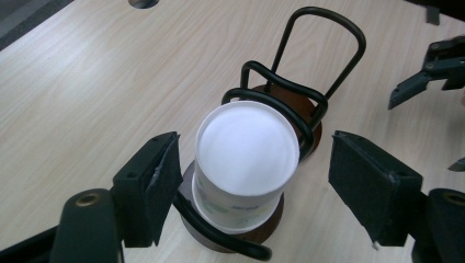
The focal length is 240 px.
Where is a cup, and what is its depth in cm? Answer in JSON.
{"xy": [247, 151], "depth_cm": 13.0}
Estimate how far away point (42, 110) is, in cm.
28.1
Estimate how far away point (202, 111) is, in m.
0.292
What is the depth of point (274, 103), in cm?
15.0
